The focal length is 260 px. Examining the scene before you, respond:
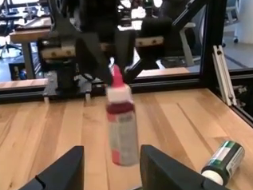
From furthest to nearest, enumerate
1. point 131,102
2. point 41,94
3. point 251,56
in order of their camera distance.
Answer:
point 251,56 > point 41,94 > point 131,102

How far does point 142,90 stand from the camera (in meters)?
0.69

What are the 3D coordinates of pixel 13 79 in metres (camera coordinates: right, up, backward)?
(-1.060, 0.149, -2.332)

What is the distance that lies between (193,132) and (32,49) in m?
1.75

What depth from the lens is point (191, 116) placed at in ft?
1.84

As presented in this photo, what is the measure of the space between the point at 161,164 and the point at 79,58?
273 millimetres

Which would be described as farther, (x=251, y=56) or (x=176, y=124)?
(x=251, y=56)

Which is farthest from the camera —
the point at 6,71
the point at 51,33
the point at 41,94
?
the point at 6,71

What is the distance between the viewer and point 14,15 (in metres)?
3.59

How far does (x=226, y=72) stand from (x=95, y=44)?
41.0 centimetres

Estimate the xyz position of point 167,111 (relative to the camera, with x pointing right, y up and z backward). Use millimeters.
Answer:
(87, -37, -584)

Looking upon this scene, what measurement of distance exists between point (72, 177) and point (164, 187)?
0.093 ft

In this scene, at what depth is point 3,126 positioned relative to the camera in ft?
1.74

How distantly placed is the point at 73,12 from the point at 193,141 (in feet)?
1.00

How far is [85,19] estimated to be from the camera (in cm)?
34.7

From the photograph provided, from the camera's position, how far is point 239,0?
420.6cm

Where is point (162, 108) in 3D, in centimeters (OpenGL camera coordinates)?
(7.8, -3.1, -59.8)

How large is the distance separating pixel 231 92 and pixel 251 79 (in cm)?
12.6

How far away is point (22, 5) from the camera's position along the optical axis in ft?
12.49

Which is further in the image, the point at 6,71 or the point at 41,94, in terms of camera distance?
the point at 6,71

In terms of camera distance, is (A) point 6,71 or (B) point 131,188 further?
(A) point 6,71

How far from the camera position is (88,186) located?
1.190 feet

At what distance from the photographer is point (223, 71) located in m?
0.64
